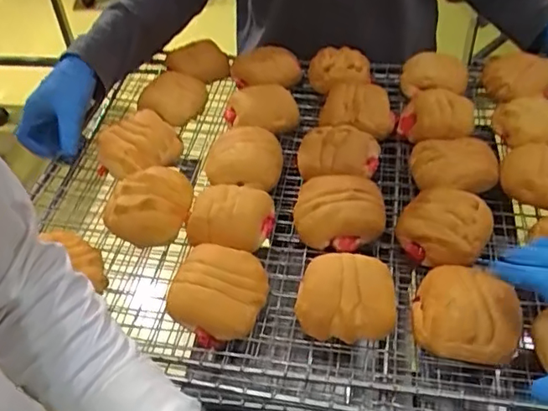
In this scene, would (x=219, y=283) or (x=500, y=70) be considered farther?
(x=500, y=70)

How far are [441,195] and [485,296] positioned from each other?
12.8cm

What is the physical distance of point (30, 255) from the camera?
405 millimetres

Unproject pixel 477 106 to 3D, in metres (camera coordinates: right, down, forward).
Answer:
(0.282, -0.137, 0.769)

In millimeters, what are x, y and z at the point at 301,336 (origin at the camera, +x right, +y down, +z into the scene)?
(26, 125, 528)

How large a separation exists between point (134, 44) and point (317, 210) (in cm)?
35.9

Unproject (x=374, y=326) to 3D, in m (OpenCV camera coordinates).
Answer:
(0.092, 0.111, 0.507)

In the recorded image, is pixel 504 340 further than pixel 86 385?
Yes

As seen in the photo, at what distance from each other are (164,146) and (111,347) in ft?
1.07

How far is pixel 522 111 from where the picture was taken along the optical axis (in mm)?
679

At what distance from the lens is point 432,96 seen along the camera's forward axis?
2.467 feet

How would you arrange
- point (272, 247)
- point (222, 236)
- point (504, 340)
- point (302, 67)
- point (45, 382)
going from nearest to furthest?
point (45, 382) → point (504, 340) → point (222, 236) → point (272, 247) → point (302, 67)

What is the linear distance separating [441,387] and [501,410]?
2.06 inches

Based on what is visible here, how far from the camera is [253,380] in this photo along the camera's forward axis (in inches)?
19.46

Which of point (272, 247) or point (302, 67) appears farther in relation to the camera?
point (302, 67)

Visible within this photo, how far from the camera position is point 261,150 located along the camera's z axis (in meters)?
0.65

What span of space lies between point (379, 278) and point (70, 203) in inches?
15.14

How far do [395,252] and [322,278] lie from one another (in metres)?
0.11

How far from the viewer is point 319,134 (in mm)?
687

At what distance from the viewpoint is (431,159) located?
65.9 cm

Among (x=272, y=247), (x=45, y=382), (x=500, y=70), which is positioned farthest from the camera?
(x=500, y=70)

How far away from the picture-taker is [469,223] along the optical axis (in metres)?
0.56

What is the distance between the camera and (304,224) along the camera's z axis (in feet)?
1.96
